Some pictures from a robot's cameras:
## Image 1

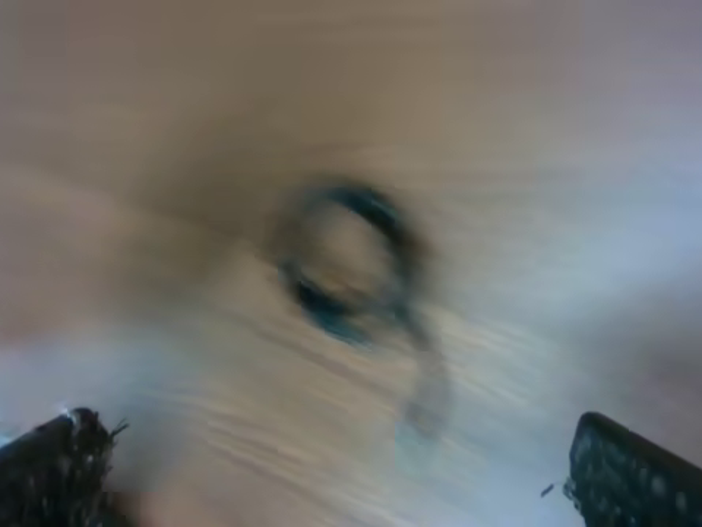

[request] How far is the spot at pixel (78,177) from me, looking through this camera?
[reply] about 0.675 meters
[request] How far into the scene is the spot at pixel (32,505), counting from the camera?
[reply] about 0.073 meters
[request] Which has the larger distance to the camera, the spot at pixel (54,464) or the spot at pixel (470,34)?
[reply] the spot at pixel (470,34)
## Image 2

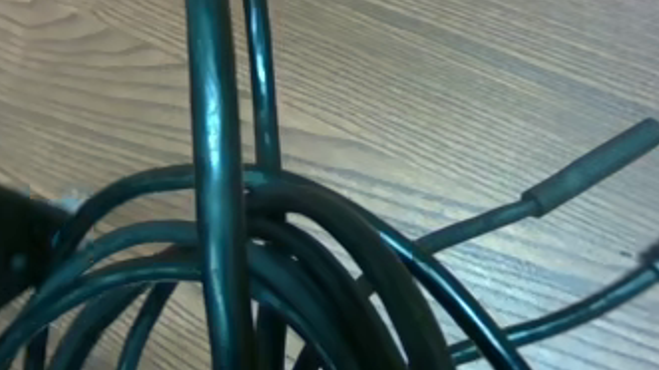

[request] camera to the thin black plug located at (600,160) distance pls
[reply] about 0.391 meters
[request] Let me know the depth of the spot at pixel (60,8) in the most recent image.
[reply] about 0.454 meters
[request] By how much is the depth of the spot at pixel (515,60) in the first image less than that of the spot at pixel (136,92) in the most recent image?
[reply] 0.092 meters
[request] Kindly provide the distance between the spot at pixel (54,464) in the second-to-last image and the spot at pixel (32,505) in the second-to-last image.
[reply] about 0.006 meters
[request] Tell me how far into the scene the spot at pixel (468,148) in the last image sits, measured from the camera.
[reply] about 0.400 meters
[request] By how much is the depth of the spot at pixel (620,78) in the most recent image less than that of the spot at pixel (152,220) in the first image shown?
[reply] 0.157 meters
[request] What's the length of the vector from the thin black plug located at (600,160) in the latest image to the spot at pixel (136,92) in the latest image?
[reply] about 0.292 meters
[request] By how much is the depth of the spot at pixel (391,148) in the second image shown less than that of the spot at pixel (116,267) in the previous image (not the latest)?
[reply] 0.205 meters
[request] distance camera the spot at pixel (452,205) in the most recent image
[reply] about 0.388 meters
